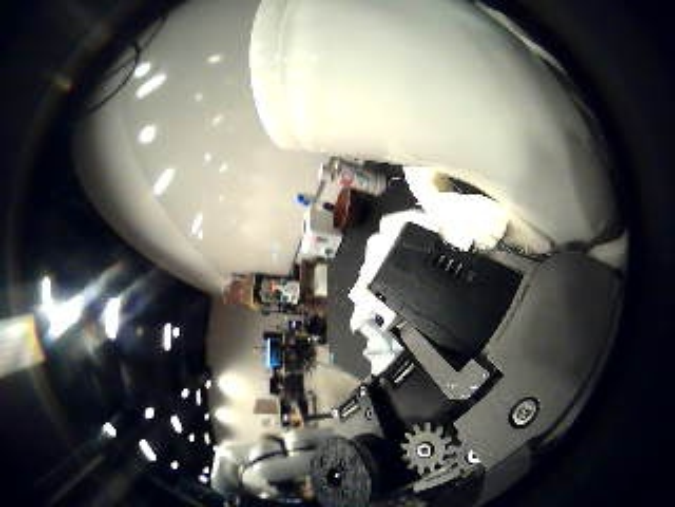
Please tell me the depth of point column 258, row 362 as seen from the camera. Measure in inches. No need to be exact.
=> 186 inches
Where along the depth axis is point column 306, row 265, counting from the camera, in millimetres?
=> 1695 millimetres
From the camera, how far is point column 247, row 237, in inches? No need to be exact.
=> 58 inches
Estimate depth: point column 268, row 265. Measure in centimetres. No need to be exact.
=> 209 centimetres
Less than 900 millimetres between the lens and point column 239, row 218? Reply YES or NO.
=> NO
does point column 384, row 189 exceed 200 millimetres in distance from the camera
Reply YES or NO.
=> YES
